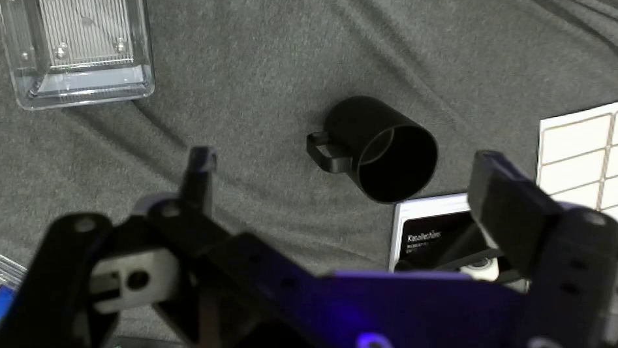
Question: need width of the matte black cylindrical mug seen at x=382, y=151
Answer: The matte black cylindrical mug seen at x=382, y=151: about 8.2 centimetres.

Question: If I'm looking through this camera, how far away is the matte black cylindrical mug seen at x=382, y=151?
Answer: That's 52.7 centimetres.

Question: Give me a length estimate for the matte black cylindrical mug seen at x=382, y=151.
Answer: I make the matte black cylindrical mug seen at x=382, y=151 about 12.3 centimetres.

